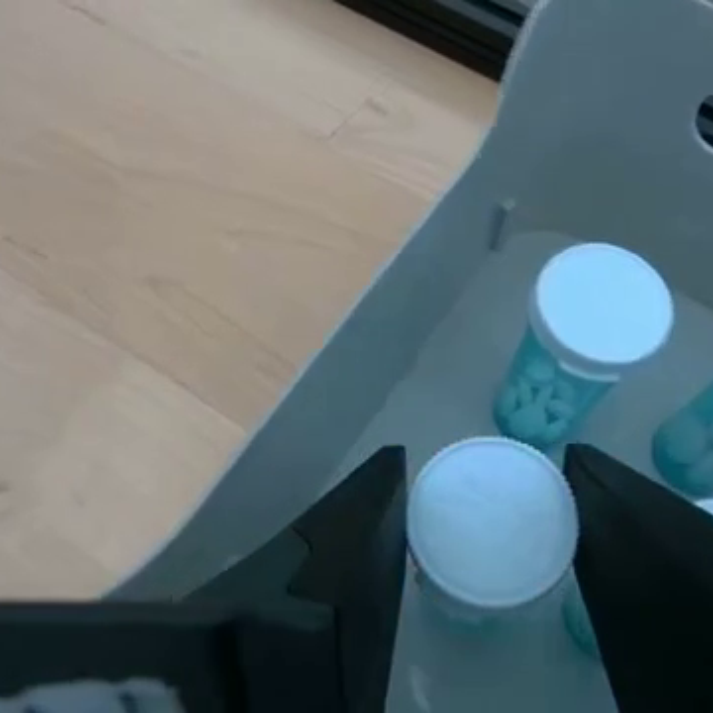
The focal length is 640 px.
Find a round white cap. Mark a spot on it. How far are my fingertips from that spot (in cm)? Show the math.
Where the fingertips would meet: pixel (483, 468), depth ≈ 10.9 cm
Round white cap: pixel (490, 525), depth ≈ 9.6 cm
Forward = object depth - fingertip depth = 9.6 - 10.9 = -1.3 cm
Right of the fingertips ≈ 0.0 cm
Down from the fingertips ≈ 0.6 cm
Distance = √(forward² + right² + down²) = √((-1.3)² + 0.0² + 0.6²) = 1.4 cm
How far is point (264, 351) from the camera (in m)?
0.18
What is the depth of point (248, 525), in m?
0.13
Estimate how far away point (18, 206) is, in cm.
19.6
